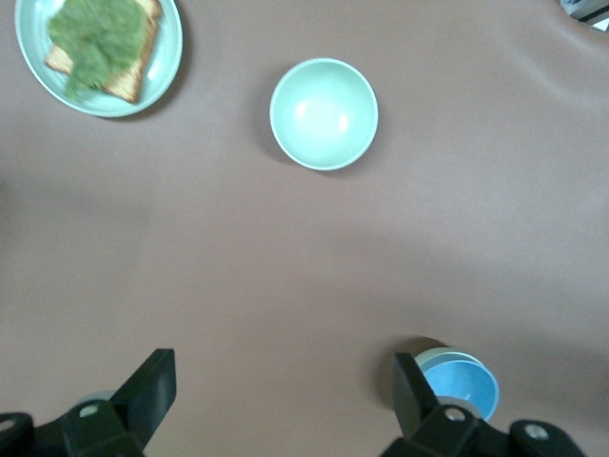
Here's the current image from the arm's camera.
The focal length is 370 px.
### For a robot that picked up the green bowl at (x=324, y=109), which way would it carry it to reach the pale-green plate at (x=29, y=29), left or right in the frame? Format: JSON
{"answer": "left"}

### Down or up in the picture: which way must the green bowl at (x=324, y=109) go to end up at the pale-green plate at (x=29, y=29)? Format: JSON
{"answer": "up"}

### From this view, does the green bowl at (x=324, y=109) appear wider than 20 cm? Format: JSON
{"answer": false}

